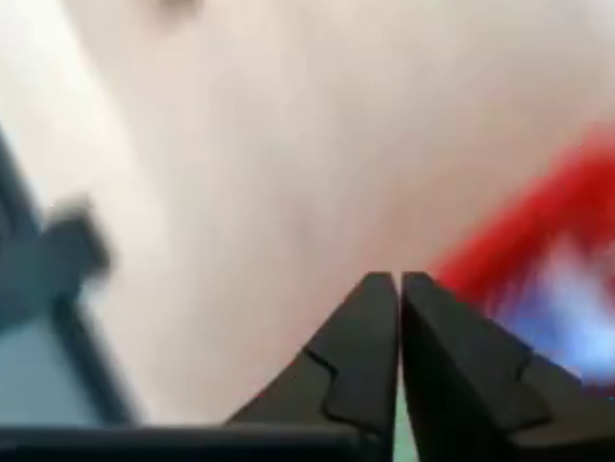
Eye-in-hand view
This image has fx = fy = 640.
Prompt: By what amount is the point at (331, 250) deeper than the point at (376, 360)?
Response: 4.6 inches

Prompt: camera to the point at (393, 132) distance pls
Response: 7.0 inches

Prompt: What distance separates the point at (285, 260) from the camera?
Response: 7.7 inches

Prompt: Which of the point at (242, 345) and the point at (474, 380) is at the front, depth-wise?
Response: The point at (474, 380)

